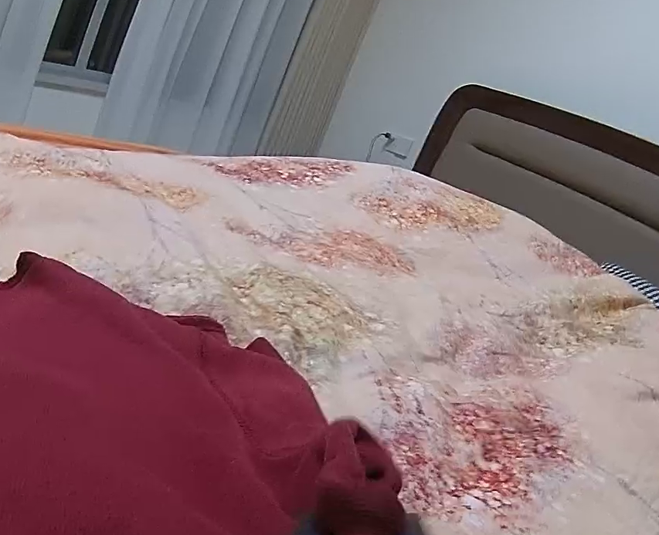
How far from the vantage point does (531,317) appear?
0.751 metres

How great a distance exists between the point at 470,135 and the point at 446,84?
0.504 m

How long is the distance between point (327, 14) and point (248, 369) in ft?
9.799

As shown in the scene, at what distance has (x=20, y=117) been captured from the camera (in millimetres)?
2329

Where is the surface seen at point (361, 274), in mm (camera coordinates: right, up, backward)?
(35, -7, -630)

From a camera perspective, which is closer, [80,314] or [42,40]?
[80,314]

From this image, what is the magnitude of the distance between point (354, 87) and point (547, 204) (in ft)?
5.411

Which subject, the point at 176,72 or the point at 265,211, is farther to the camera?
the point at 176,72

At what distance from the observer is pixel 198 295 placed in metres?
0.440

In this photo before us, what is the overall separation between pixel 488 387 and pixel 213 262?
0.275m

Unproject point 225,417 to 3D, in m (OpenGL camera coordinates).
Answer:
(-0.045, -0.062, -0.235)

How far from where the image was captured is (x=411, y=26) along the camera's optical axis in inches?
107.76

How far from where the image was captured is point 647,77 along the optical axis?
5.422ft

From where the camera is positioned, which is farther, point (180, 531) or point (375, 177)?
point (375, 177)

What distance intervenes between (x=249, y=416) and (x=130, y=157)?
66.4 cm

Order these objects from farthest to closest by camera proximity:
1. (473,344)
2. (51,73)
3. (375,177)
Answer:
1. (51,73)
2. (375,177)
3. (473,344)

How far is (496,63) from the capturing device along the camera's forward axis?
223.8 cm

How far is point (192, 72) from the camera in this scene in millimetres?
2720

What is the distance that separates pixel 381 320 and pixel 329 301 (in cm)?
5.6

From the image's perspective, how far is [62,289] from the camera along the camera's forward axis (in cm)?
27.6

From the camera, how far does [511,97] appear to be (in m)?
1.973

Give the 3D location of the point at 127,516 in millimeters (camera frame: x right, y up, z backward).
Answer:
(-64, -74, -158)

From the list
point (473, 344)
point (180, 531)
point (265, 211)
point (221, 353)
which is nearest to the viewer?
point (180, 531)
